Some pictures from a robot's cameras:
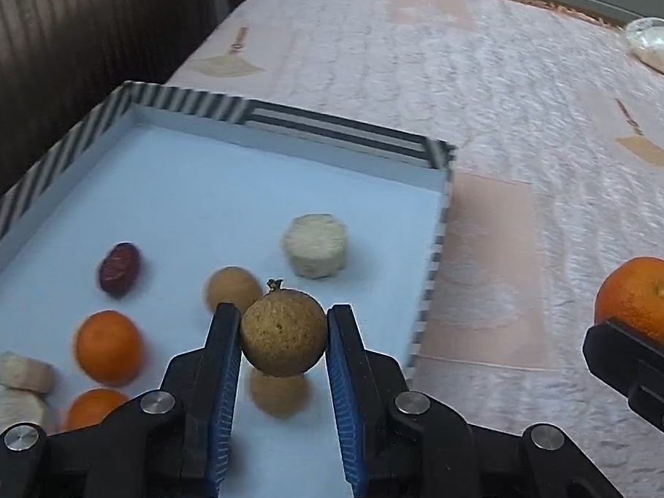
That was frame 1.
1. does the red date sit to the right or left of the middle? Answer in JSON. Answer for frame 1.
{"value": "left"}
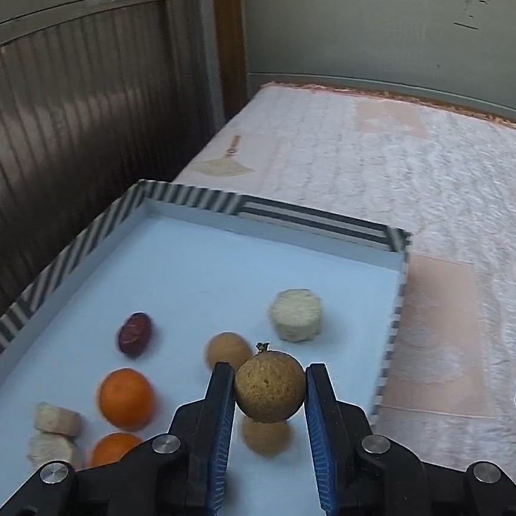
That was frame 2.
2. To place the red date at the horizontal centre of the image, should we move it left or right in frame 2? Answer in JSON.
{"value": "right"}
